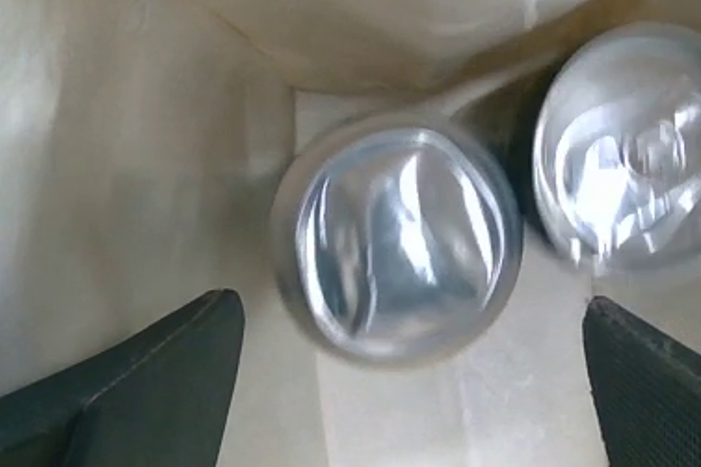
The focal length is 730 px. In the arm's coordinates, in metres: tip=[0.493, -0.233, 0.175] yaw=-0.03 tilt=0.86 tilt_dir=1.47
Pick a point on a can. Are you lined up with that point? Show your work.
Can: pixel (653, 147)
Where the gripper would land if lowered straight down: (405, 306)
Gap right in the image: about 0.052 m
Gap up in the image: about 0.035 m
Image right, in the arm's axes = (cos(yaw), sin(yaw)) = (cos(-0.03), sin(-0.03)) = (1.000, -0.030)
Image up, in the arm's axes = (-sin(yaw), cos(yaw)) = (0.030, 1.000)
Move = gap right * image right + gap up * image up = 0.052 * (1.000, -0.030) + 0.035 * (0.030, 1.000) = (0.053, 0.033) m
New position = tip + move = (0.493, -0.233) + (0.053, 0.033) = (0.546, -0.200) m
Distance to move = sqrt(0.053^2 + 0.033^2) = 0.062 m
Lined up (within 0.02 m)? 0.062 >= 0.02, so no
